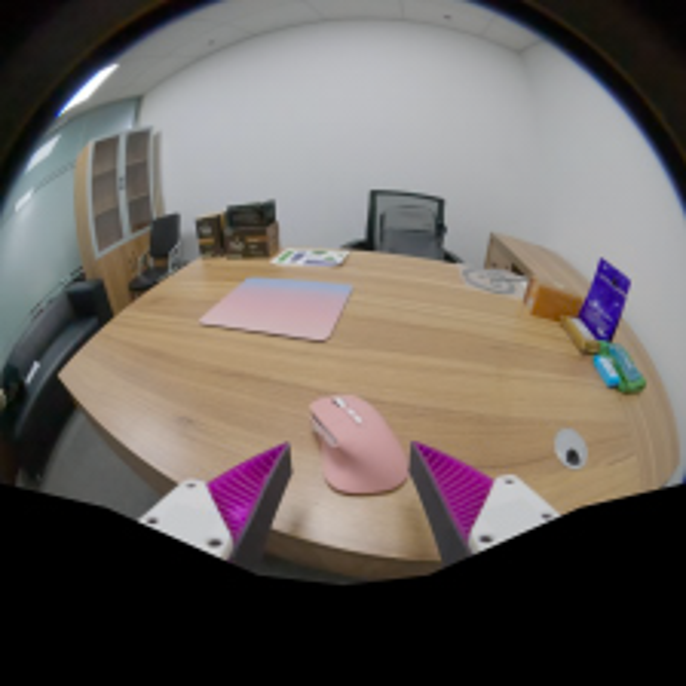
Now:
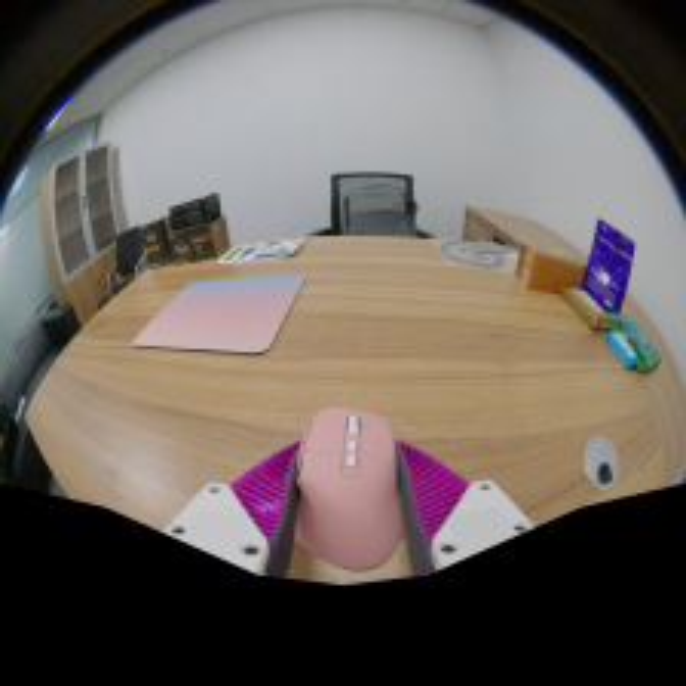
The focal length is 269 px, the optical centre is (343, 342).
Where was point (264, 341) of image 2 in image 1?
[324, 332]
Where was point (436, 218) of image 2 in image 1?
[463, 238]
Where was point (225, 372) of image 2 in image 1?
[293, 351]
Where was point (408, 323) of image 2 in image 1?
[432, 331]
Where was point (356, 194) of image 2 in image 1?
[392, 212]
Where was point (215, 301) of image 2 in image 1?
[276, 296]
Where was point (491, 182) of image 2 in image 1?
[517, 210]
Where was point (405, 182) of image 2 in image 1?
[437, 204]
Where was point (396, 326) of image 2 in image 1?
[423, 332]
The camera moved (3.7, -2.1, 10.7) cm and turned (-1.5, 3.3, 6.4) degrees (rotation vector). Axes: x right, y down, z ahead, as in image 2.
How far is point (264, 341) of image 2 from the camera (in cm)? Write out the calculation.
Match in image 1: (324, 332)
Lens distortion: small
With the camera's turn undone = (324, 332) rotated by (1.5, -3.3, -6.4) degrees = (307, 328)
Disparity in x = 307 - 264 = 43 px
Pixels from centre = 307 - 343 = -36 px
Depth = (focal length * move right - pixels from centre * move ahead) / disparity = (269 * 3.7 - (-36) * 10.7) / 43 = (995.3 - (-385.2)) / 43 = 1380.5 / 43 = 32.1 cm
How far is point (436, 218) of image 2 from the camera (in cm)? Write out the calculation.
Match in image 1: (463, 238)
Lens distortion: too large to triangulate
Depth by eye ≈ 156.3 cm
